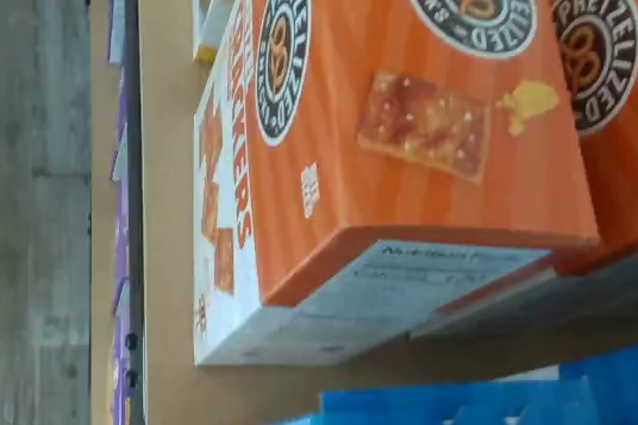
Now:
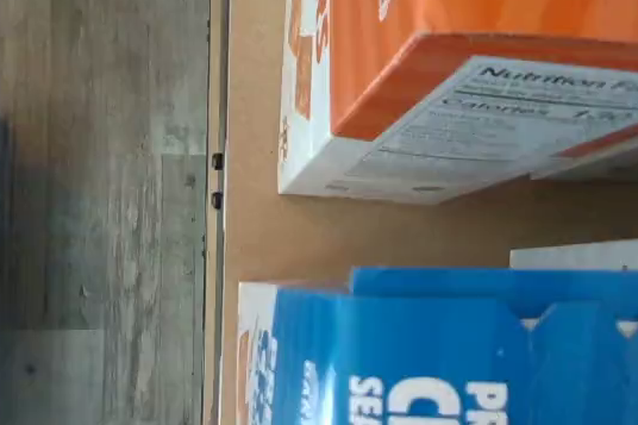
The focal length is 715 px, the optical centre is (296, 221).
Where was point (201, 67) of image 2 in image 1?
[82, 258]
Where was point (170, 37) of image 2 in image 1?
[50, 231]
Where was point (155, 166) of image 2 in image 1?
[33, 359]
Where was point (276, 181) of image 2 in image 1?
[193, 354]
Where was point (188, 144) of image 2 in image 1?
[69, 334]
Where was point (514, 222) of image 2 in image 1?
[402, 375]
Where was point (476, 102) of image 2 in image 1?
[378, 273]
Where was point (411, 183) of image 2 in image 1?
[317, 345]
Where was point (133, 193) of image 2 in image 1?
[10, 390]
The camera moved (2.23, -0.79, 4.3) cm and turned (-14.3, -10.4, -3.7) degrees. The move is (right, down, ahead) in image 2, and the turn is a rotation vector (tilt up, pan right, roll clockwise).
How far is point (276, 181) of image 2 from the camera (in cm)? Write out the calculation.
Match in image 1: (193, 354)
Lens distortion: small
Without the rotation = (193, 354) rotated by (14.3, 10.4, 3.7) degrees = (322, 171)
Shift in x = 322 - 276 = 46 px
Pixels from centre = 322 - 296 = 26 px
Depth = (focal length * move right - pixels from centre * move ahead) / shift = (715 * 2.23 - 26 * 4.3) / 46 = (1594.45 - 111.8) / 46 = 1482.65 / 46 = 32.2 cm
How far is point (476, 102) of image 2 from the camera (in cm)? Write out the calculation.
Match in image 1: (378, 273)
Lens distortion: small
Without the rotation = (378, 273) rotated by (14.3, 10.4, 3.7) degrees = (519, 101)
Shift in x = 519 - 476 = 43 px
Pixels from centre = 519 - 296 = 223 px
Depth = (focal length * move right - pixels from centre * move ahead) / shift = (715 * 2.23 - 223 * 4.3) / 43 = (1594.45 - 958.9) / 43 = 635.55 / 43 = 14.8 cm
